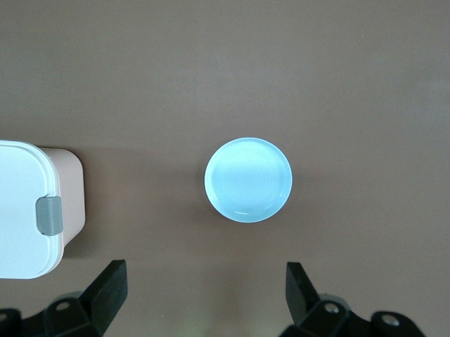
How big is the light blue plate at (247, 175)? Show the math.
Actual span ≈ 18.4 cm
Opposite edges: (217, 210), (279, 149)
Span in the image = sqrt((279 - 217)^2 + (210 - 149)^2) = 87 px
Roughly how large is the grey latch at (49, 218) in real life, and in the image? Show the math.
Actual span ≈ 6.4 cm
Opposite edges: (48, 197), (50, 235)
Span in the image = sqrt((50 - 48)^2 + (235 - 197)^2) = 38 px
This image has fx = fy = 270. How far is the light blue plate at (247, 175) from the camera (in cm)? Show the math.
Depth = focal length * actual span / span in the image = 270 * 18.4 / 87 = 57.1 cm
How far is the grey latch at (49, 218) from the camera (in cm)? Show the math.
Depth = focal length * actual span / span in the image = 270 * 6.4 / 38 = 45.5 cm
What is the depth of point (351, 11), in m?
0.531
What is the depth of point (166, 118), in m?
0.570
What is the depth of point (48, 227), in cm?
44.1
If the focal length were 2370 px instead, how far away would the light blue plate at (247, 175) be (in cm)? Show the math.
Depth = focal length * actual span / span in the image = 2370 * 18.4 / 87 = 501.2 cm
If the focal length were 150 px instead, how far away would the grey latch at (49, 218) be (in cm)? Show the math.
Depth = focal length * actual span / span in the image = 150 * 6.4 / 38 = 25.3 cm
